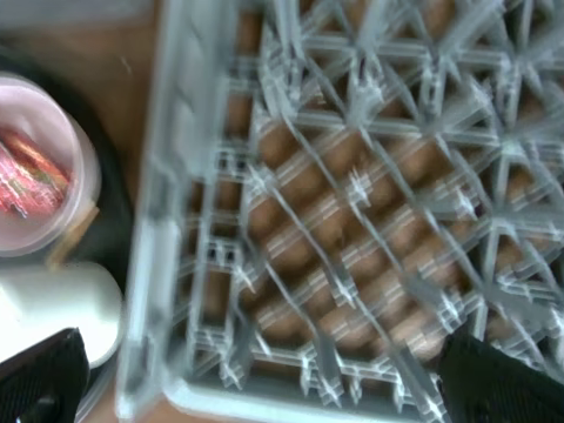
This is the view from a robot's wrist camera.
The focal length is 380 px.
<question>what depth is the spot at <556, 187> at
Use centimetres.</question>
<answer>around 26.1 centimetres</answer>
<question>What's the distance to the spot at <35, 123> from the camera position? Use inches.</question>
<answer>around 10.6 inches</answer>
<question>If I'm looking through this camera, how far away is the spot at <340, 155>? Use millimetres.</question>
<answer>around 288 millimetres</answer>
